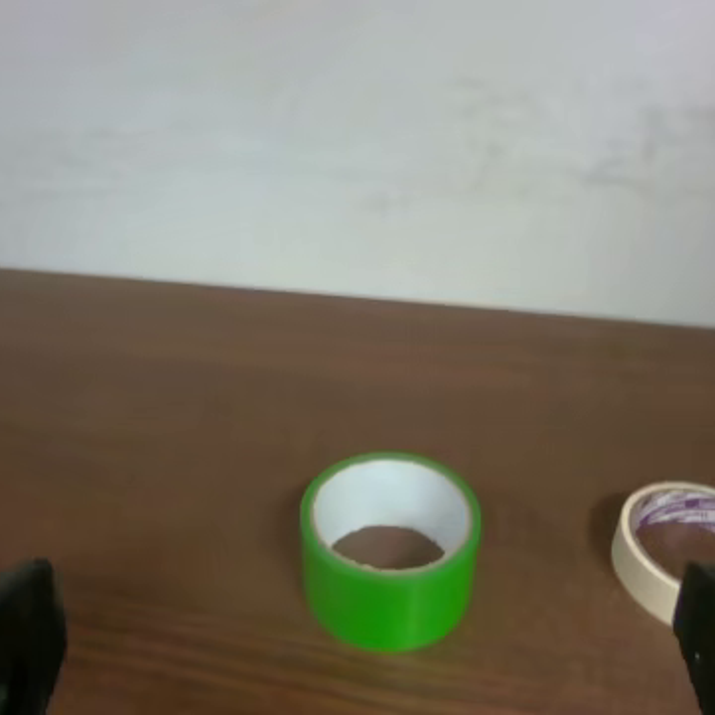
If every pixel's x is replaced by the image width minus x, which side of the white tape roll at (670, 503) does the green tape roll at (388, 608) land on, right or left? Right.
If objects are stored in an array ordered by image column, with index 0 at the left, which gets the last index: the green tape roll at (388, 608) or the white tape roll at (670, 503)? The white tape roll.
